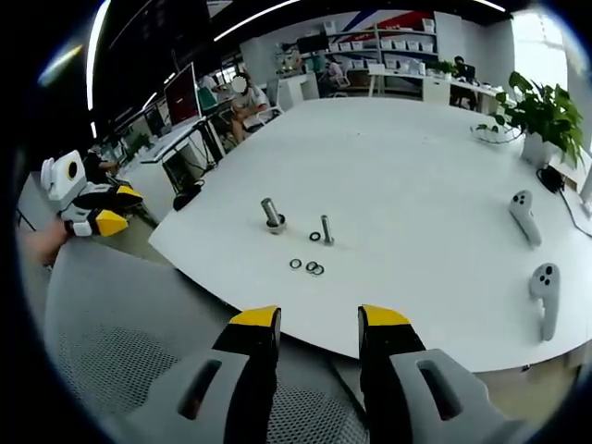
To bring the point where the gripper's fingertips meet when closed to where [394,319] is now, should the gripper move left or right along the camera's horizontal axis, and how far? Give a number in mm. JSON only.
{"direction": "right", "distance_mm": 30}

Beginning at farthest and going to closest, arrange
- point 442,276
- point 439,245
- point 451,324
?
point 439,245, point 442,276, point 451,324

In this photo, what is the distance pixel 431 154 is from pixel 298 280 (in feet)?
1.53

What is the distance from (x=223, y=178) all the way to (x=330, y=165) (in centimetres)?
34.2

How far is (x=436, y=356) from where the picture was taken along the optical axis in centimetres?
4.7

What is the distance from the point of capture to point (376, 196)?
1.214 ft

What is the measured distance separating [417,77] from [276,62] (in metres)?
3.75

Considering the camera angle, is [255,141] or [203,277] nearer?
[203,277]

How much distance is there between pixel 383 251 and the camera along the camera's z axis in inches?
11.25

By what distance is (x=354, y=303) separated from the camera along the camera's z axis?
0.24 meters

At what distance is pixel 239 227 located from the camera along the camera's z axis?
392 millimetres

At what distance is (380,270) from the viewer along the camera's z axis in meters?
0.27

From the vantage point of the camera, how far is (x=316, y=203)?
39.2 centimetres

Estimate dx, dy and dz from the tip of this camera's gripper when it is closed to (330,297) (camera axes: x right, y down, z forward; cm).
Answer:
(1.6, 4.8, 12.7)

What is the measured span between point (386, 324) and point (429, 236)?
0.26 metres

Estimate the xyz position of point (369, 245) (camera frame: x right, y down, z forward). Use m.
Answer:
(0.093, 0.037, 0.299)

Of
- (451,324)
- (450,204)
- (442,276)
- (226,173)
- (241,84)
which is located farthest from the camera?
(241,84)

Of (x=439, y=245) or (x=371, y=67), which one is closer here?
(x=439, y=245)

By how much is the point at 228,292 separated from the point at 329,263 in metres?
0.17

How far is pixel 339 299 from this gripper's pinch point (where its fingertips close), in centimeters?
13.5

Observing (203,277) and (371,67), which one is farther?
(371,67)

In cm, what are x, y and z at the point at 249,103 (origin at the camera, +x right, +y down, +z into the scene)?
(-74.1, -144.1, 197.2)

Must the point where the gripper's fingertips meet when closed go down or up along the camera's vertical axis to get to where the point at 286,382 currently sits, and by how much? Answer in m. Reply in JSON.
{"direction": "down", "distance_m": 0.140}

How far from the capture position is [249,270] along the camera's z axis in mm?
311

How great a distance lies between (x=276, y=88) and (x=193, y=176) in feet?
5.46

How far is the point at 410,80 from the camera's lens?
11.705 ft

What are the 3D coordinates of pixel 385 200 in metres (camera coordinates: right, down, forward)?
(0.143, -0.042, 0.357)
